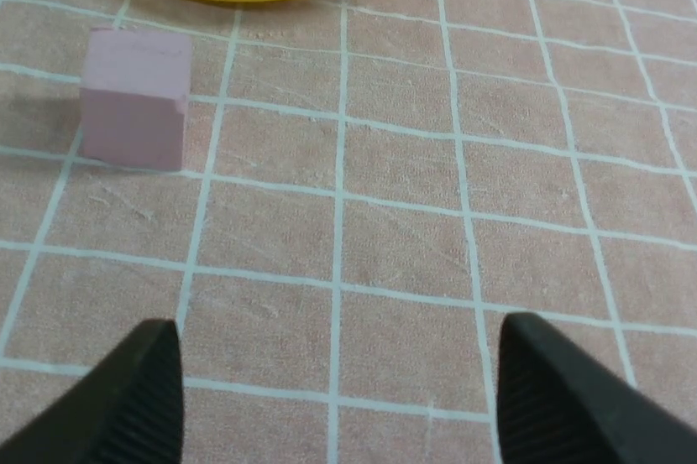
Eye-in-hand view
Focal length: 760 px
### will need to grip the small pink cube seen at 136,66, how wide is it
3.4 centimeters.

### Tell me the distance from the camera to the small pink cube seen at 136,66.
25.5 centimeters.

